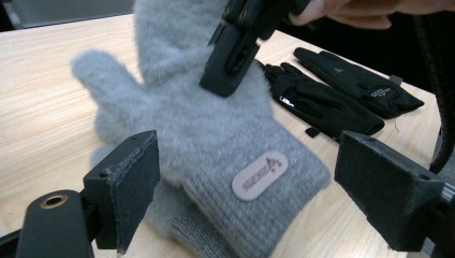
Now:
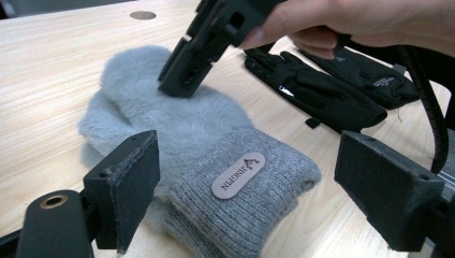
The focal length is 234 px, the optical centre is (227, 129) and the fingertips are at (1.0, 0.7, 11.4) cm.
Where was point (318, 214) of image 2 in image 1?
[317, 221]
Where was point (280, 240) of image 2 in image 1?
[281, 245]
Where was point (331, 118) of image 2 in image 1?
[330, 128]
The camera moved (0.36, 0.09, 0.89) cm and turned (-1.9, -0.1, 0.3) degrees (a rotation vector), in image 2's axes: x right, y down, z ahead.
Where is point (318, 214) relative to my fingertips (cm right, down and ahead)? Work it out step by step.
In image 1: (317, 221)
Lens distortion: small
Corrected for the turn = (317, 221) rotated by (1.9, 0.1, -0.3) degrees = (317, 212)
Shift in y = 212 − 214 = -2 px, too small to triangulate
Depth by eye ≈ 19.5 cm
Right of the camera = (x − centre x) × depth / focal length = (318 − 227) × 19.5 / 234 = 7.6 cm
Down from the camera = (y − centre y) × depth / focal length = (214 − 129) × 19.5 / 234 = 7.1 cm
From the fingertips = (right, down, depth) − fingertips = (7.6, 7.1, 19.5) − (1.0, 0.7, 11.4) = (6.6, 6.4, 8.1) cm
Would closing now pinch that exact spot? no
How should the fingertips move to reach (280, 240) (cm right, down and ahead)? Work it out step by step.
In image 1: (281, 245)
Lens distortion: small
Corrected for the turn = (281, 245) rotated by (1.9, 0.1, -0.3) degrees = (281, 235)
Shift in y = 235 − 240 = -5 px, too small to triangulate
Depth by eye ≈ 17.7 cm
Right of the camera = (x − centre x) × depth / focal length = (280 − 227) × 17.7 / 234 = 4.0 cm
Down from the camera = (y − centre y) × depth / focal length = (240 − 129) × 17.7 / 234 = 8.4 cm
From the fingertips = (right, down, depth) − fingertips = (4.0, 8.4, 17.7) − (1.0, 0.7, 11.4) = (3.0, 7.7, 6.3) cm
Would closing now pinch that exact spot? no
